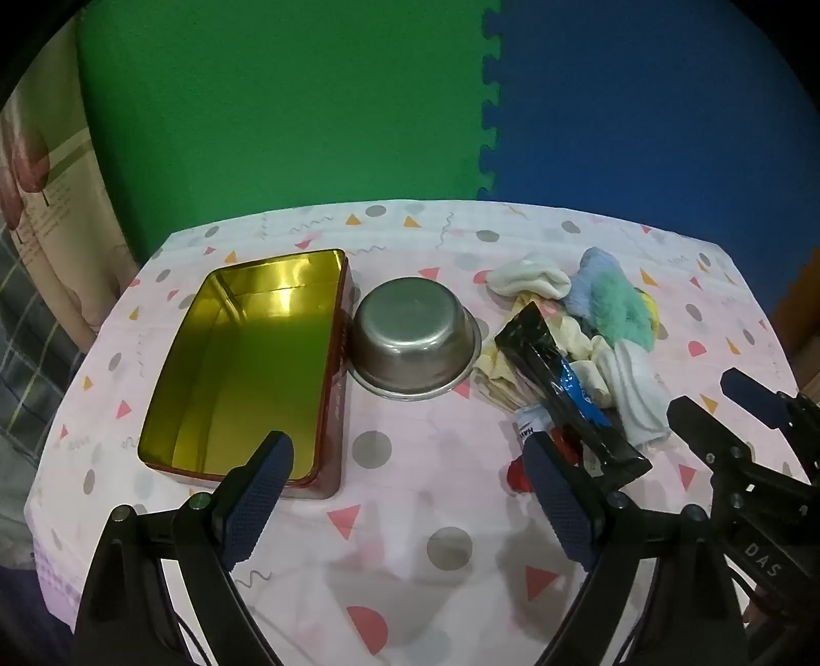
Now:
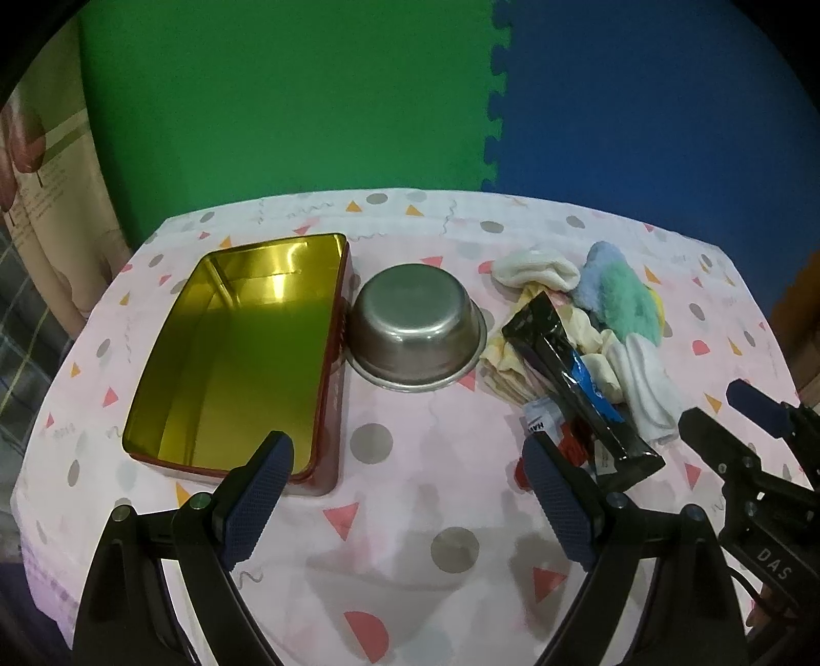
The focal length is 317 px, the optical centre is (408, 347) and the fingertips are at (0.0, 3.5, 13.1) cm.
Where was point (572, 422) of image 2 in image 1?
[562, 427]
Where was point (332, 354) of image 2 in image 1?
[333, 366]
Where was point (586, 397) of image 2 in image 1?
[573, 404]
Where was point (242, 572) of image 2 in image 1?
[252, 571]
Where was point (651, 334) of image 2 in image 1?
[642, 338]
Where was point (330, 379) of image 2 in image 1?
[331, 390]
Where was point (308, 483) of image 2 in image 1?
[312, 487]
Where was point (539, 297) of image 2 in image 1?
[529, 307]
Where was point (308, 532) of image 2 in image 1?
[313, 533]
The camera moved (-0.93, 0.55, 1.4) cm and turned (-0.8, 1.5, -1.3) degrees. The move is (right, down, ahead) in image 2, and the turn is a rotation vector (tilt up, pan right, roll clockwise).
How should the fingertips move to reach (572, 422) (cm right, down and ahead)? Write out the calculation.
Same point in image 1: (562, 427)
Lens distortion: too large to triangulate
Depth by eye ≈ 19.4 cm
Right of the camera ≈ 11.4 cm
Down from the camera ≈ 5.2 cm
Offset = (right, down, depth) − fingertips = (11.4, 5.2, 19.4) − (0.0, 3.5, 13.1) = (11.4, 1.7, 6.3) cm
Would the fingertips close on that exact spot? no
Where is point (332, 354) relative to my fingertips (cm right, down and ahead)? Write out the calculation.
Same point in image 1: (333, 366)
Lens distortion: small
Without the rotation = (333, 366) rotated by (0.8, -1.5, 1.3) degrees = (324, 360)
Shift in x = 324 − 332 = -8 px, too small to triangulate
Depth by eye ≈ 22.0 cm
Right of the camera = (x − centre x) × depth / focal length = (332 − 408) × 22.0 / 317 = -5.3 cm
Down from the camera = (y − centre y) × depth / focal length = (354 − 347) × 22.0 / 317 = 0.5 cm
Offset = (right, down, depth) − fingertips = (-5.3, 0.5, 22.0) − (0.0, 3.5, 13.1) = (-5.3, -3.0, 8.9) cm
Would the fingertips close on that exact spot? no
